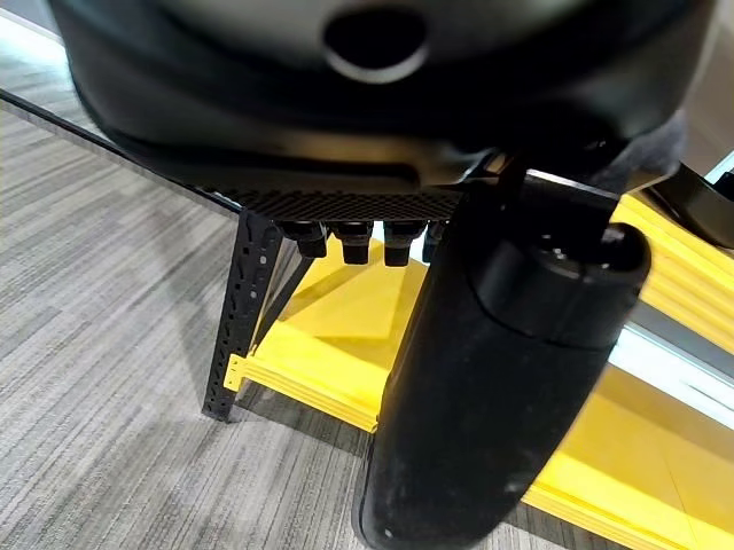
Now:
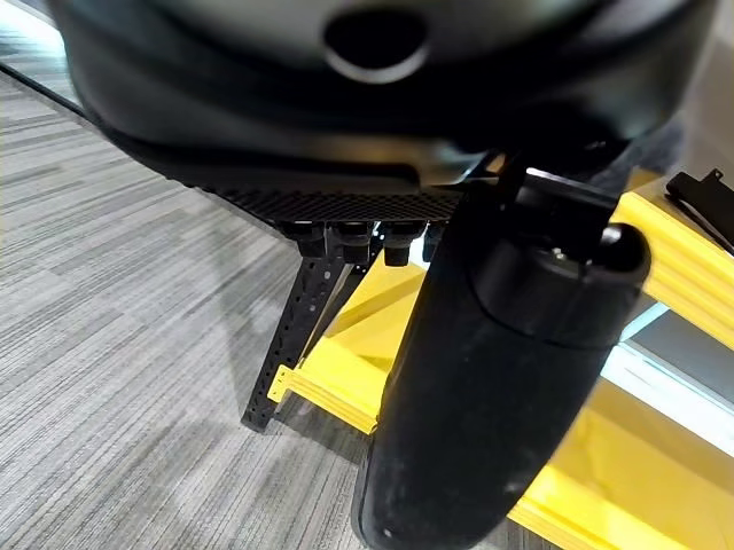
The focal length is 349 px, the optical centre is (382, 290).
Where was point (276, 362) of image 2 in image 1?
[227, 352]
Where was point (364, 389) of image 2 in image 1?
[324, 369]
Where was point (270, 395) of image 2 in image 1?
[226, 385]
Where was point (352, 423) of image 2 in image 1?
[315, 403]
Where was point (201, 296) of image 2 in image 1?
[146, 285]
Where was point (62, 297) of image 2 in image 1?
out of view
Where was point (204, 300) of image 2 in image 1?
[150, 289]
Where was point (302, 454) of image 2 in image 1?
[269, 437]
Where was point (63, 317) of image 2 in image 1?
out of view
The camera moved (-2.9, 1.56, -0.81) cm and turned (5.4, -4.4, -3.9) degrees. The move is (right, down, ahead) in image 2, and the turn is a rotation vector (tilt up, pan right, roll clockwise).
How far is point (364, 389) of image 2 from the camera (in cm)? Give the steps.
In image 1: (324, 369)
Lens distortion: small
Corrected for the turn = (324, 369) rotated by (-5.4, 4.4, 3.9) degrees = (344, 400)
Parallax in x = 344 - 364 = -20 px
Pixels from centre = 344 - 382 = -38 px
Depth = (focal length × move right - pixels from centre × move ahead) / parallax = (349 × (-2.9) - (-38) × (-0.81)) / (-20) = (-1012.1 - 30.78) / (-20) = -1042.88 / (-20) = 52.1 cm
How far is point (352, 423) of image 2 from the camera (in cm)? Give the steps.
In image 1: (315, 403)
Lens distortion: small
Corrected for the turn = (315, 403) rotated by (-5.4, 4.4, 3.9) degrees = (332, 435)
Parallax in x = 332 - 352 = -20 px
Pixels from centre = 332 - 382 = -50 px
Depth = (focal length × move right - pixels from centre × move ahead) / parallax = (349 × (-2.9) - (-50) × (-0.81)) / (-20) = (-1012.1 - 40.5) / (-20) = -1052.6 / (-20) = 52.6 cm
